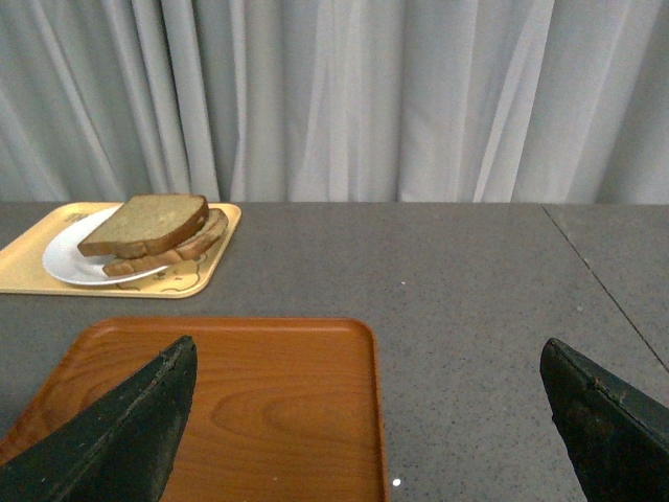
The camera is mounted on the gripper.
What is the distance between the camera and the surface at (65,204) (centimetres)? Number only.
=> 71.8
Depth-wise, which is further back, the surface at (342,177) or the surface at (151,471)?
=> surface at (342,177)
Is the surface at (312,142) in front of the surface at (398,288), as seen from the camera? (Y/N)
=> N
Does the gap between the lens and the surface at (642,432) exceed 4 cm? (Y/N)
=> Y
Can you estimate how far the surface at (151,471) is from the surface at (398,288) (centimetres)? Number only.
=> 44.1
